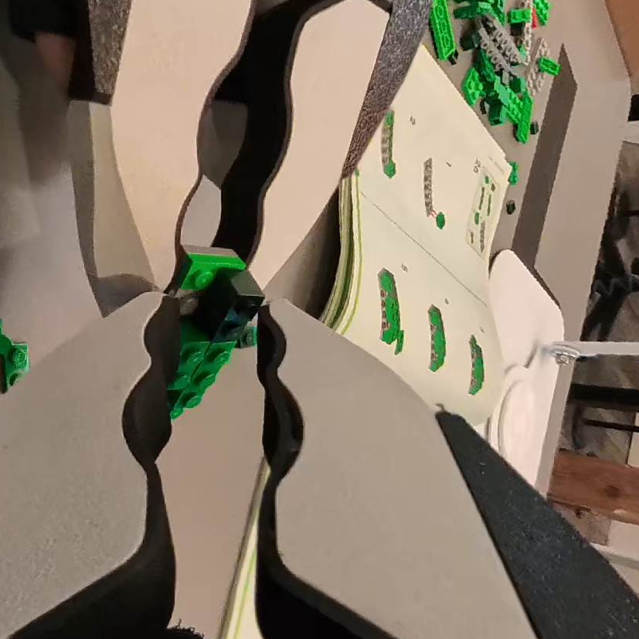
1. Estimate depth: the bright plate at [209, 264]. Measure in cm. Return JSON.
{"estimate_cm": 14.2}
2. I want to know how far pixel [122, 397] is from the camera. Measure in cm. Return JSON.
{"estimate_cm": 9.1}
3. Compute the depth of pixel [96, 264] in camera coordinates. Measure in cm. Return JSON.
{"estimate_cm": 13.3}
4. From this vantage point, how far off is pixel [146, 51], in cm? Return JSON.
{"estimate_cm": 11.8}
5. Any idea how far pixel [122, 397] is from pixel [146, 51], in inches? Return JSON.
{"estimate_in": 2.7}
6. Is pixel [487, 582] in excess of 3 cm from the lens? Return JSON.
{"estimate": true}
